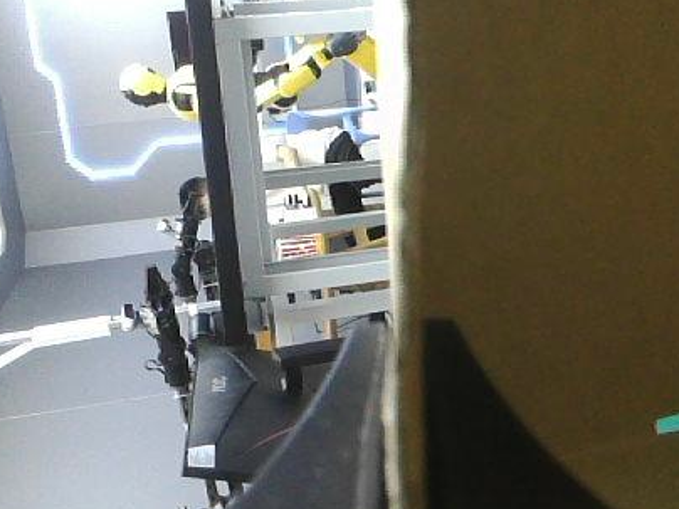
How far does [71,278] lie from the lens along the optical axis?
566.2 centimetres

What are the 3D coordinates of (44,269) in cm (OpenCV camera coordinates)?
(-196.2, 8.7, 578.9)

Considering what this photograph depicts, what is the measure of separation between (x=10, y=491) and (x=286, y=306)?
230.5cm

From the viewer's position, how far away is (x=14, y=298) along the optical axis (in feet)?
17.957

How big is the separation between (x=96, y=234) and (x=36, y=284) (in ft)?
1.647

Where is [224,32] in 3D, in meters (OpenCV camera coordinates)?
(-0.234, -0.449, 1.667)

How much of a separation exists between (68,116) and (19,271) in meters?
1.062

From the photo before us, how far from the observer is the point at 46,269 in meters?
5.788

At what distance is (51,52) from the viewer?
215.03 inches

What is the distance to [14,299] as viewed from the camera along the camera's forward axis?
5.474 meters

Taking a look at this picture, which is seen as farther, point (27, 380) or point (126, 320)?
point (27, 380)

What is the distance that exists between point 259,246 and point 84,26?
4.156 meters

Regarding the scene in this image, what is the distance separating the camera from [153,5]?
5.469 meters

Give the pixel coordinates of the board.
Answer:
[673,140]

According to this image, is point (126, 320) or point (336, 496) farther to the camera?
point (126, 320)

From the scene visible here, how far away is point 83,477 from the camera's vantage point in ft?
12.799

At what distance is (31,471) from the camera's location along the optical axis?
3.971 m

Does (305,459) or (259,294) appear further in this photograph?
(259,294)
